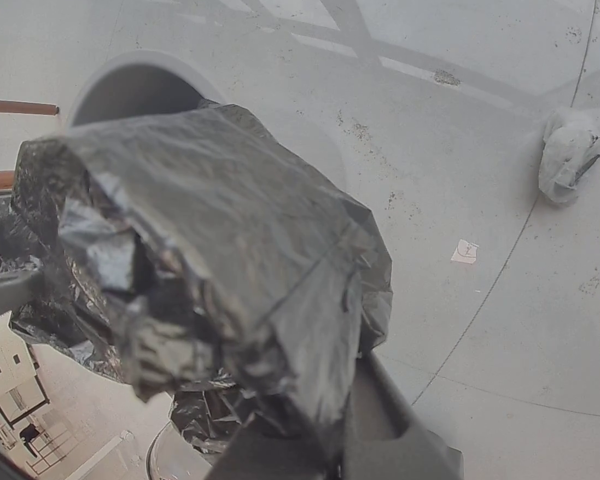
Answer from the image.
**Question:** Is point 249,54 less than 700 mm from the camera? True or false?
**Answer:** True

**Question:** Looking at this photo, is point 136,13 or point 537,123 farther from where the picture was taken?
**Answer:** Point 136,13

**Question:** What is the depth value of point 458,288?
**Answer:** 342 mm

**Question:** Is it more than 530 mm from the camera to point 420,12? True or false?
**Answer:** False

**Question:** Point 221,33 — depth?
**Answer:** 348 mm

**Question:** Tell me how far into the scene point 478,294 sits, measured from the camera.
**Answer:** 334 mm

